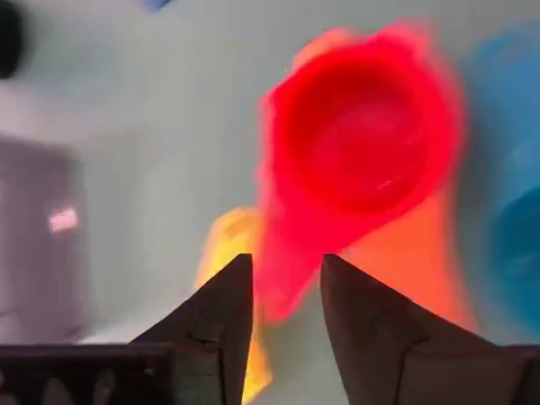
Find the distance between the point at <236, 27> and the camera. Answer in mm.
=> 242
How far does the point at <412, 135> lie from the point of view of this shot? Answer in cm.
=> 15.7
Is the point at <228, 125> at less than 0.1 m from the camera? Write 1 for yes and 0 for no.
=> 0
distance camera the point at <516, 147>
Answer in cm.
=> 17.9
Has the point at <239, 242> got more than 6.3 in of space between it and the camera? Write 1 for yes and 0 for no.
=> 1
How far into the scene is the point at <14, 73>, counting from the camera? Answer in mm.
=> 339
